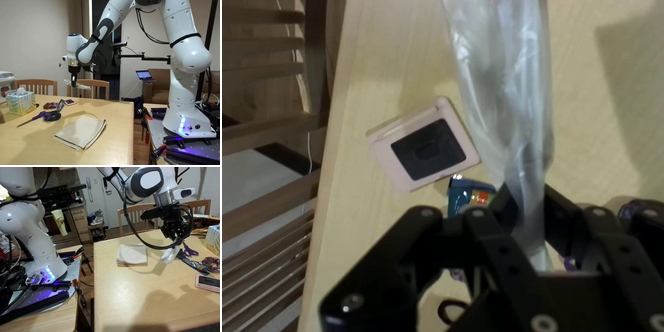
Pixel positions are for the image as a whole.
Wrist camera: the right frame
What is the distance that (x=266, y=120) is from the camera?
2.092 feet

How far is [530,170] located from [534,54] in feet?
0.156

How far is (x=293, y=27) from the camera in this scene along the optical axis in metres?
0.630

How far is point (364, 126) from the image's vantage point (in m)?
0.402

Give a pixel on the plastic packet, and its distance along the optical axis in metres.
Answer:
[507,87], 0.143 metres

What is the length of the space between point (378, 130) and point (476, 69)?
10.37 inches

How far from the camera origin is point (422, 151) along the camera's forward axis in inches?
14.56

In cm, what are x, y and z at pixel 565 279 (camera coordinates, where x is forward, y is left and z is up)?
(9.3, -3.4, -3.2)

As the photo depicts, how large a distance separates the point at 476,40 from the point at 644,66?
0.198 metres

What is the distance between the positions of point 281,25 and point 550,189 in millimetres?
628

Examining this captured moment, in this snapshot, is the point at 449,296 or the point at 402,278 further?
the point at 449,296

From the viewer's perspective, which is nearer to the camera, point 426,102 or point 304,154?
point 426,102

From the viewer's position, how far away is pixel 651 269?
84 mm

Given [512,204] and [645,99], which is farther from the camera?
[645,99]

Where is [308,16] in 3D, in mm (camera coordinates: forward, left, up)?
(622, 241, 268)

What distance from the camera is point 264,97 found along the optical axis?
149.9 centimetres

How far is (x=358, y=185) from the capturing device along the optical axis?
445 millimetres

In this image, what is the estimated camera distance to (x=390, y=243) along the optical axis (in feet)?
0.354
